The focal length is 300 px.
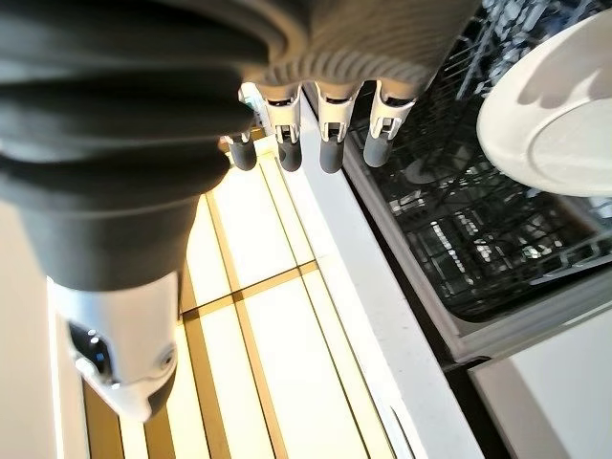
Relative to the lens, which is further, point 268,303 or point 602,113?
point 268,303

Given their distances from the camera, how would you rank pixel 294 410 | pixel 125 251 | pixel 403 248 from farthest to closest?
pixel 294 410
pixel 403 248
pixel 125 251

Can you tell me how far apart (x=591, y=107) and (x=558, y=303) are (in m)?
0.18

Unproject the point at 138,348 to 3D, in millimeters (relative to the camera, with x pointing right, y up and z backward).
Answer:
(-36, -24, -71)

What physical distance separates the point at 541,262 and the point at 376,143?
278 mm

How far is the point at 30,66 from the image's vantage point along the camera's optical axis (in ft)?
0.13

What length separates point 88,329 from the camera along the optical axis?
0.212ft

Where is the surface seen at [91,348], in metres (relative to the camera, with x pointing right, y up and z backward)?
(-0.044, -0.023, -0.067)

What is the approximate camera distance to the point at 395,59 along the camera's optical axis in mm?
75

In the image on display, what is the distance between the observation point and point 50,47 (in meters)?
0.04

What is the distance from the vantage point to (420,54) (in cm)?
7.5

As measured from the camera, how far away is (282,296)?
972mm

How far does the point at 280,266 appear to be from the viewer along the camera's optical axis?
995 millimetres

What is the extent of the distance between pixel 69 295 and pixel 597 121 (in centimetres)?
31.5

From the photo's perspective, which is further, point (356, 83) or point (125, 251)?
point (356, 83)

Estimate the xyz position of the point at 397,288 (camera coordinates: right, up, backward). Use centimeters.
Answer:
(9.7, -4.1, -27.7)

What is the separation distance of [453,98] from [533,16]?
0.471 ft

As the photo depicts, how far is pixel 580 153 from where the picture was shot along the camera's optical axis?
23.6cm

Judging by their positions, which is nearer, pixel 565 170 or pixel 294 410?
pixel 565 170

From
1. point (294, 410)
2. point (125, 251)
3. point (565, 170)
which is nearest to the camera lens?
point (125, 251)

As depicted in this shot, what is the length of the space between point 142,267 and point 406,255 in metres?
0.34

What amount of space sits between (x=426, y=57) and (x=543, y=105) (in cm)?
20.9

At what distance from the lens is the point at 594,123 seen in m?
0.21
